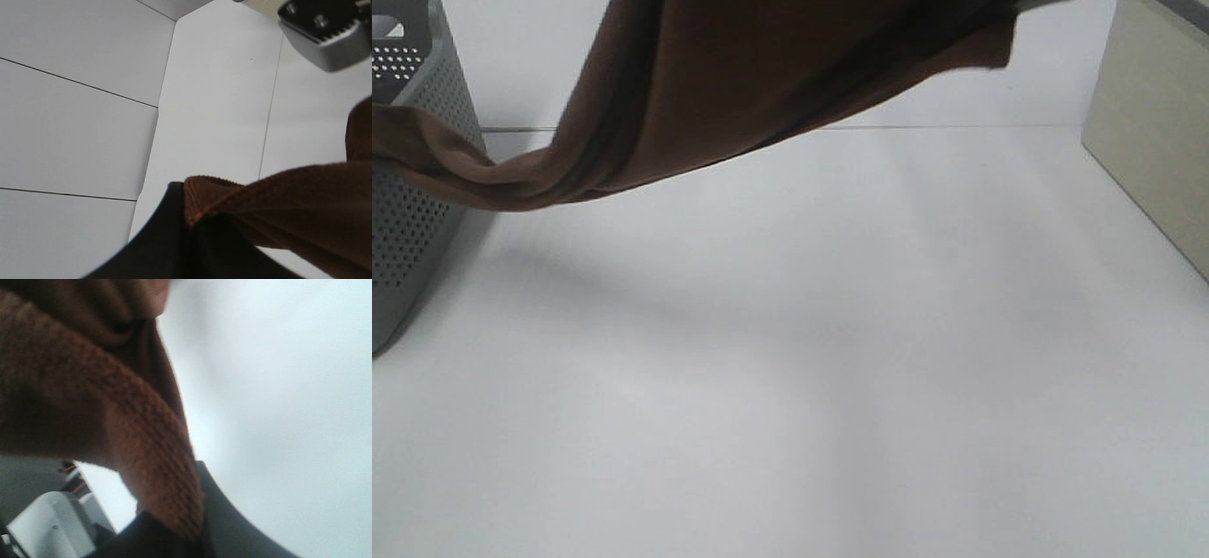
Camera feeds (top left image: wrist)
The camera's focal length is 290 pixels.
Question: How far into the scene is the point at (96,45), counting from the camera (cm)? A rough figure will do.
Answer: About 101 cm.

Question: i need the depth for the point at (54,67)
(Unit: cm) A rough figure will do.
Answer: I'd say 93 cm.

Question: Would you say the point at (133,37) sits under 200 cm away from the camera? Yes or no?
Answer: Yes.

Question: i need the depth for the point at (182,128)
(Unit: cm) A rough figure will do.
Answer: About 99 cm.

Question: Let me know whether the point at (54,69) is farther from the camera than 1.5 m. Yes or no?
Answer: No.

